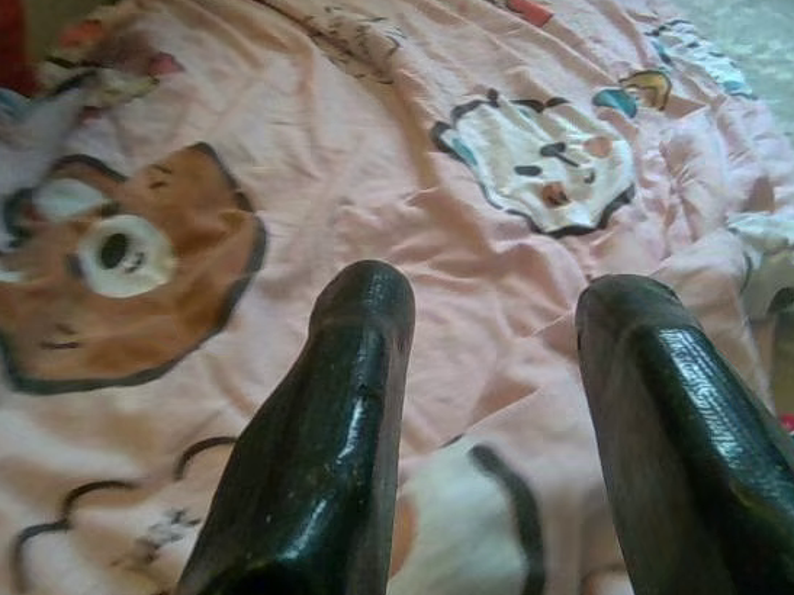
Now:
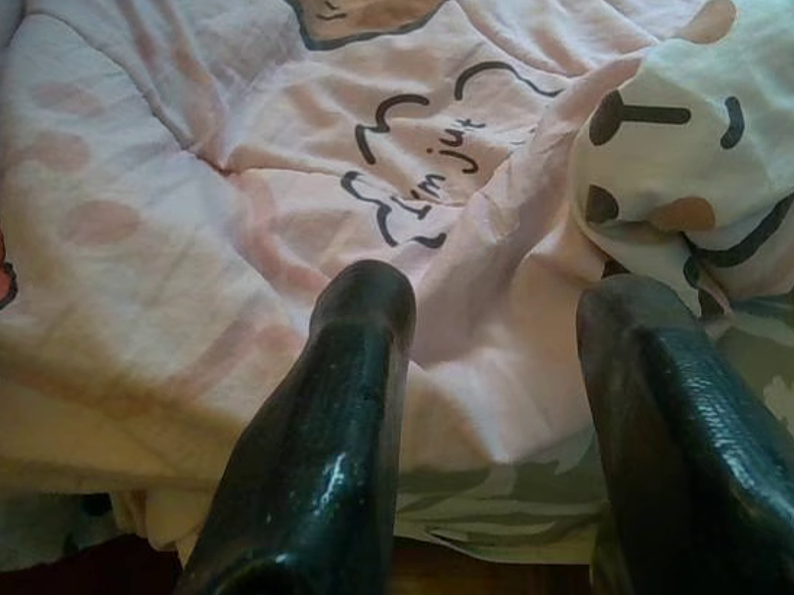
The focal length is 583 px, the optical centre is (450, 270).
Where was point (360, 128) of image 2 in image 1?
[25, 535]
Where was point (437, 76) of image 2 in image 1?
[155, 453]
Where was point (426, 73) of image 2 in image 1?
[142, 448]
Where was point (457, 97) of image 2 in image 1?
[176, 478]
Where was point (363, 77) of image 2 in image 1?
[64, 445]
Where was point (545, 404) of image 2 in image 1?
out of view
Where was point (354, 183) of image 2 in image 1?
out of view
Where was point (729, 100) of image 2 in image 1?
out of view
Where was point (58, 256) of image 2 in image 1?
out of view
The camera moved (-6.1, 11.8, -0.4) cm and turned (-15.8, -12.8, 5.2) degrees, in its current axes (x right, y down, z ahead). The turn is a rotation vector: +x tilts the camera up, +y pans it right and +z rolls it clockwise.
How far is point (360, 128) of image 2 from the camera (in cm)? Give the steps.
Match in image 1: (25, 535)
Lens distortion: small
Without the rotation = (25, 535) rotated by (15.8, 12.8, -5.2) degrees = (237, 365)
Parallax in y = 365 - 128 = 237 px
Pixels from centre = 365 - 270 = 95 px
Depth = (focal length * move down - pixels from centre * move ahead) / parallax = (583 * 11.8 - 95 * (-0.4)) / 237 = (6879.4 - (-38)) / 237 = 6917.4 / 237 = 29.2 cm
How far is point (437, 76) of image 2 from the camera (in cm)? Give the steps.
Match in image 1: (155, 453)
Lens distortion: small
Without the rotation = (155, 453) rotated by (15.8, 12.8, -5.2) degrees = (323, 296)
Parallax in y = 296 - 76 = 220 px
Pixels from centre = 296 - 270 = 26 px
Depth = (focal length * move down - pixels from centre * move ahead) / parallax = (583 * 11.8 - 26 * (-0.4)) / 220 = (6879.4 - (-10.4)) / 220 = 6889.8 / 220 = 31.3 cm
